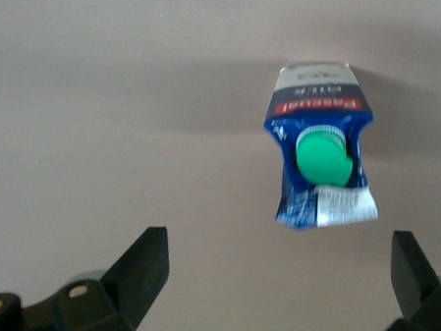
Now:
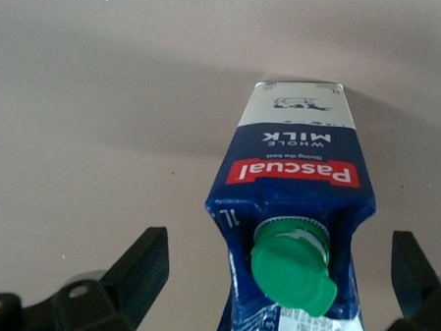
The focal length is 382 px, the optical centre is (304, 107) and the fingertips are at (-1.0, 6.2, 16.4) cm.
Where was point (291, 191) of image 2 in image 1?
[317, 113]
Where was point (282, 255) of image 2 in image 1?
[314, 146]
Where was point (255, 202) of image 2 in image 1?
[296, 120]
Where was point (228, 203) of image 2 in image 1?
[278, 123]
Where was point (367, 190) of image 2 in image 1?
[367, 110]
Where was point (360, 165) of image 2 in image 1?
[362, 99]
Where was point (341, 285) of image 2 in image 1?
[355, 165]
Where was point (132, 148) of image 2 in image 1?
[185, 131]
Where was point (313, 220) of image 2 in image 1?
[334, 126]
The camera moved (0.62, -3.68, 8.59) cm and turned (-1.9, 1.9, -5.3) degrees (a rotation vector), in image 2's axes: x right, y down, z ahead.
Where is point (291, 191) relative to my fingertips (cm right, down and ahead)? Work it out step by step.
Match in image 1: (317, 113)
Lens distortion: small
Without the rotation = (317, 113) rotated by (1.9, -1.9, 5.3) degrees = (304, 101)
Shift in y = 101 − 191 = -90 px
Pixels from centre = 101 − 107 = -6 px
Depth = (focal length × move down − pixels from centre × move ahead) / shift = (382 × (-3.68) − (-6) × 8.59) / (-90) = (-1405.76 − (-51.54)) / (-90) = -1354.22 / (-90) = 15.0 cm
Right of the camera = (x − centre x) × depth / focal length = (291 − 304) × 15.0 / 382 = -0.5 cm
Down from the camera = (y − centre y) × depth / focal length = (191 − 107) × 15.0 / 382 = 3.3 cm
From the fingertips = (right, down, depth) − fingertips = (-0.5, 3.3, 15.0) − (-1.0, 6.2, 16.4) = (0.5, -2.9, -1.4) cm
Is that point where the fingertips would close? no
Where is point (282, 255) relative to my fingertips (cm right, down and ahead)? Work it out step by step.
Match in image 1: (314, 146)
Lens distortion: small
Without the rotation = (314, 146) rotated by (1.9, -1.9, 5.3) degrees = (298, 133)
Shift in y = 133 − 255 = -122 px
Pixels from centre = 133 − 107 = 26 px
Depth = (focal length × move down − pixels from centre × move ahead) / shift = (382 × (-3.68) − 26 × 8.59) / (-122) = (-1405.76 − 223.34) / (-122) = -1629.1 / (-122) = 13.4 cm
Right of the camera = (x − centre x) × depth / focal length = (282 − 304) × 13.4 / 382 = -0.8 cm
Down from the camera = (y − centre y) × depth / focal length = (255 − 107) × 13.4 / 382 = 5.2 cm
From the fingertips = (right, down, depth) − fingertips = (-0.8, 5.2, 13.4) − (-1.0, 6.2, 16.4) = (0.2, -1.0, -3.0) cm
Is that point where the fingertips would close? maybe
